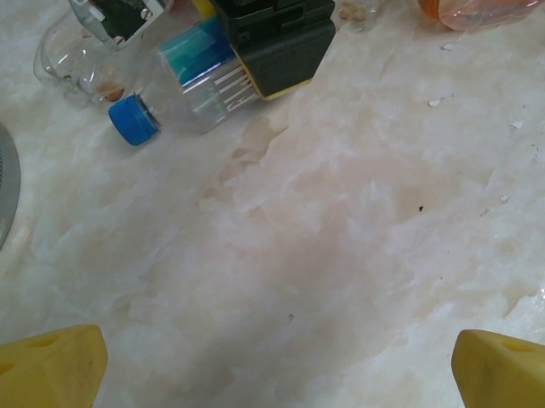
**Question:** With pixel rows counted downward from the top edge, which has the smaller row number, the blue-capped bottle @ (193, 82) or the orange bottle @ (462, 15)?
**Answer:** The orange bottle.

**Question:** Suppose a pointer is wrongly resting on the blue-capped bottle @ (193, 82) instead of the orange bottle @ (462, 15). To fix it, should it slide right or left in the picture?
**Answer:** Right.

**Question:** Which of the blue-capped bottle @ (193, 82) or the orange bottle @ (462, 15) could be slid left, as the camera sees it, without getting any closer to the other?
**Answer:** The blue-capped bottle.

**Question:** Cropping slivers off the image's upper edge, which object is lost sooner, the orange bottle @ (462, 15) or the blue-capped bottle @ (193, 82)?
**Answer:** The orange bottle.

